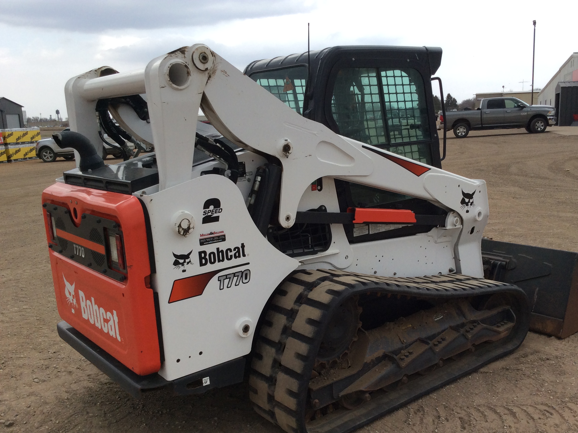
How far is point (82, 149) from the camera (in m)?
3.47
